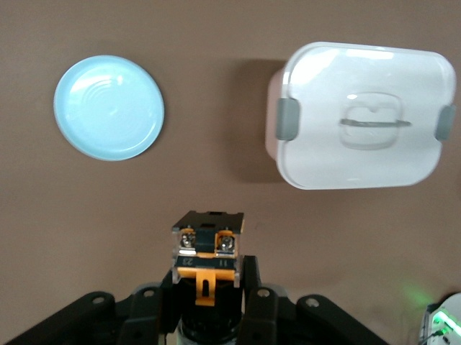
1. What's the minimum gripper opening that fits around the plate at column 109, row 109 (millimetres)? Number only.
190
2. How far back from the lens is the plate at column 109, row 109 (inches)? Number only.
20.4
